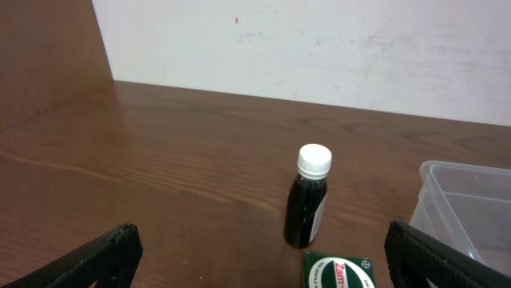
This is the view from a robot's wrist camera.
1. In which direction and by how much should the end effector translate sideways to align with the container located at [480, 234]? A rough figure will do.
24 centimeters to the right
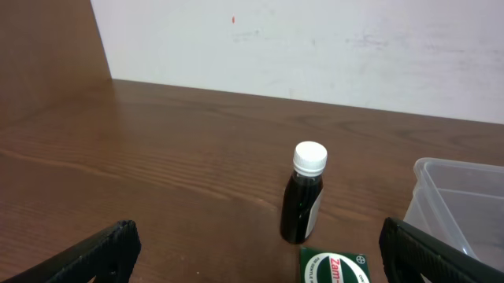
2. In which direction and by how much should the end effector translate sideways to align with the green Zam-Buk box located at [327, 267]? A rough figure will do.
7 centimeters to the right
